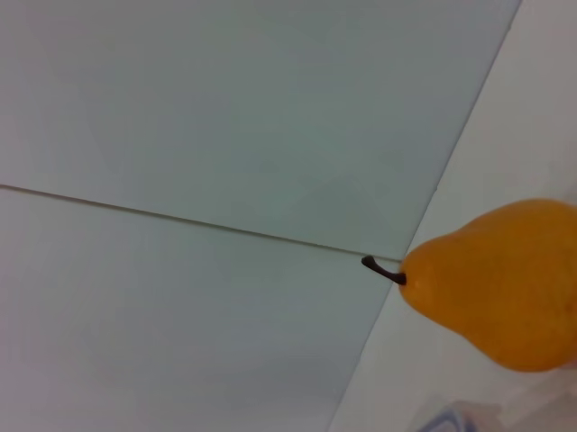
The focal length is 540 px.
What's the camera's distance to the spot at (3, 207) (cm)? around 46.9 cm
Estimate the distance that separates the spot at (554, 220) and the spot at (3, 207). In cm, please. around 42.6 cm
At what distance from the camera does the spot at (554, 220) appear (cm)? around 25.5 cm
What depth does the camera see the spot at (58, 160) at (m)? around 0.445 m
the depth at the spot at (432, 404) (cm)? around 43.5 cm
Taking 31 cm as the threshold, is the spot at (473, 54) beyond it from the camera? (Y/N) Y
